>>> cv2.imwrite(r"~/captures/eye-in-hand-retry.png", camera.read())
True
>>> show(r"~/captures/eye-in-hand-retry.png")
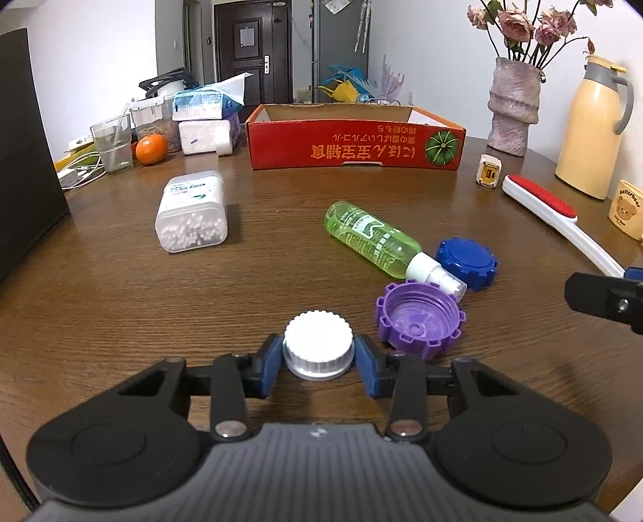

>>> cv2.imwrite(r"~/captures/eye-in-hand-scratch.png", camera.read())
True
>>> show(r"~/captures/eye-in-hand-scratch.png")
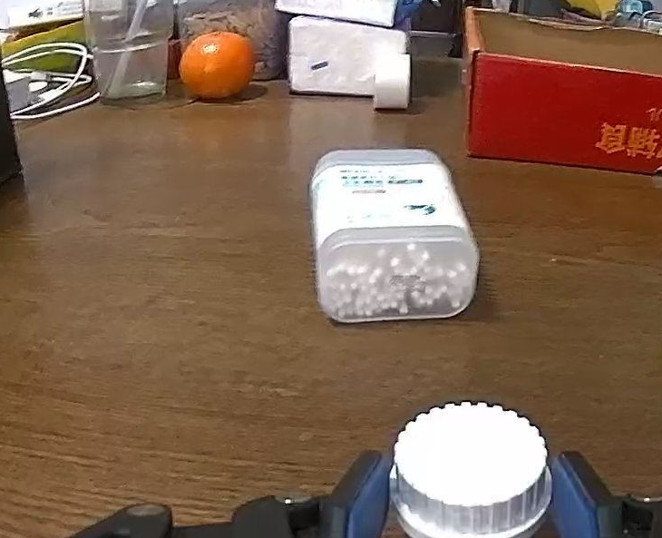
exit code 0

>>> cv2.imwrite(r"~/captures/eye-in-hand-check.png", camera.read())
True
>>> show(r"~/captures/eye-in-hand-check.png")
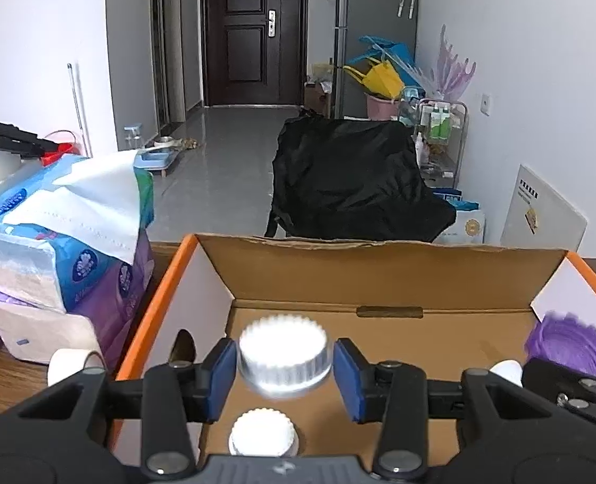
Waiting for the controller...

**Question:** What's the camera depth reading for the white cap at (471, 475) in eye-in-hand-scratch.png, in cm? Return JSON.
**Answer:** {"answer_cm": 14.2}

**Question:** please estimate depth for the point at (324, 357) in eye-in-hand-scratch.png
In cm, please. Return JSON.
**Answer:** {"answer_cm": 25.9}

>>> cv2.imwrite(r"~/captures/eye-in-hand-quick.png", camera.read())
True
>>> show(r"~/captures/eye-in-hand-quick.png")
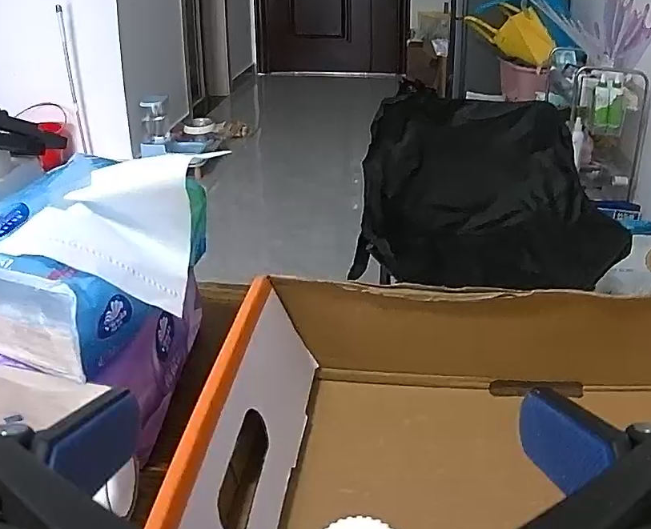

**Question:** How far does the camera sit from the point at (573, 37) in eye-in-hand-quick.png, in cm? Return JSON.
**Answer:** {"answer_cm": 191.0}

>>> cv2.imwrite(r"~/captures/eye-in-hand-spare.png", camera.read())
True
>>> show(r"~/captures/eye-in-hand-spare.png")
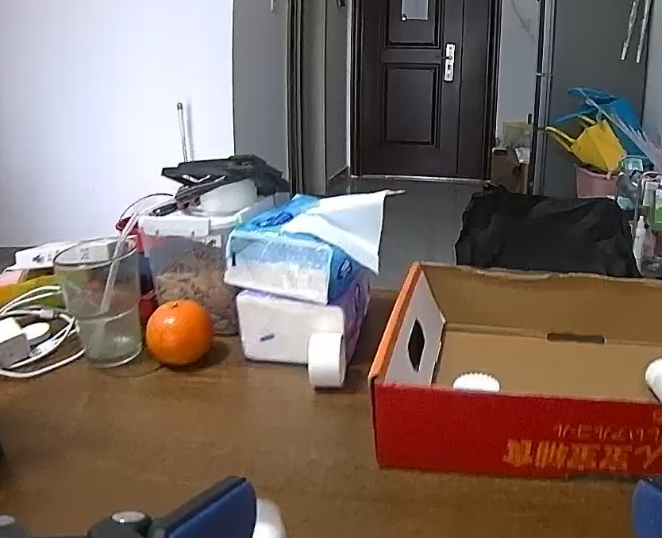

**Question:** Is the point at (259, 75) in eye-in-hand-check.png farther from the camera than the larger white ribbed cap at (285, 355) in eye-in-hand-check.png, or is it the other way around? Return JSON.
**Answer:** {"answer": "point at (259, 75) in eye-in-hand-check.png"}

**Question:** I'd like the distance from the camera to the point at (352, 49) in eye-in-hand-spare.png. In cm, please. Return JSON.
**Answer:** {"answer_cm": 466.0}

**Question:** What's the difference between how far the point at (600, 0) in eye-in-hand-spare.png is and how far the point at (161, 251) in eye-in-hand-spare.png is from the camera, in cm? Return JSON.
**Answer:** {"answer_cm": 198.9}

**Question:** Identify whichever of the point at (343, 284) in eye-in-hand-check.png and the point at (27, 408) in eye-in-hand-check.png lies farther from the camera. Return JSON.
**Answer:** {"answer": "point at (343, 284) in eye-in-hand-check.png"}

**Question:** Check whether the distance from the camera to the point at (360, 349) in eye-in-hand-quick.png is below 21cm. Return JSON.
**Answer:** {"answer": false}

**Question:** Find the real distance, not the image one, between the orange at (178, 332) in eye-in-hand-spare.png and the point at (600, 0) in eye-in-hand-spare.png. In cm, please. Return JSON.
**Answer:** {"answer_cm": 289.5}

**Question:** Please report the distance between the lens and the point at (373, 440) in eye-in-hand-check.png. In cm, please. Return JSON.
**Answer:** {"answer_cm": 22.7}

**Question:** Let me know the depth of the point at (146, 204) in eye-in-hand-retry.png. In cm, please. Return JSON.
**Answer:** {"answer_cm": 33.8}

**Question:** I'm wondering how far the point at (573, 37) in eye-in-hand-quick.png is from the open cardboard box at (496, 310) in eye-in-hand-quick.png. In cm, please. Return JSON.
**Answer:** {"answer_cm": 196.5}

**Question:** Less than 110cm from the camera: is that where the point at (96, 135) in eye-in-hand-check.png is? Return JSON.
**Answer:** {"answer": false}

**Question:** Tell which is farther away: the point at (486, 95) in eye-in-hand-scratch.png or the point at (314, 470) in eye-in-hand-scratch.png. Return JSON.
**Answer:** {"answer": "point at (486, 95) in eye-in-hand-scratch.png"}

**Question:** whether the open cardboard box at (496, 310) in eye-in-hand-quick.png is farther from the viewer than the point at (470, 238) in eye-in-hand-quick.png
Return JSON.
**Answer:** {"answer": false}

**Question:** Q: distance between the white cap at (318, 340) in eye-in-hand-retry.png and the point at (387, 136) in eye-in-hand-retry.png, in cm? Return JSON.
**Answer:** {"answer_cm": 34.5}

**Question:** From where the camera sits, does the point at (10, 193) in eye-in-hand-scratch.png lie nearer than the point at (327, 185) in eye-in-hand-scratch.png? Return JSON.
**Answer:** {"answer": false}

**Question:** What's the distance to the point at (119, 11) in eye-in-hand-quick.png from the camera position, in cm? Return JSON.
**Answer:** {"answer_cm": 231.5}

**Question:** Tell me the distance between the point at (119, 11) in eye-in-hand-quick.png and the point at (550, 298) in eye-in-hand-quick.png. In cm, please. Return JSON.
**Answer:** {"answer_cm": 250.2}

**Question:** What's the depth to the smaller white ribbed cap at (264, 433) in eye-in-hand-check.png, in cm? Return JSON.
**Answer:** {"answer_cm": 21.1}

